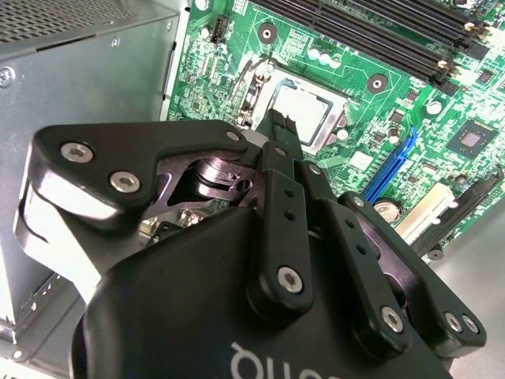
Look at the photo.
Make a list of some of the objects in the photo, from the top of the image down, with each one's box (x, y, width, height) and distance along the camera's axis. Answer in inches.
green computer motherboard: [168, 0, 337, 248]; 8.1 in
gray metal computer case: [0, 0, 188, 377]; 4.6 in

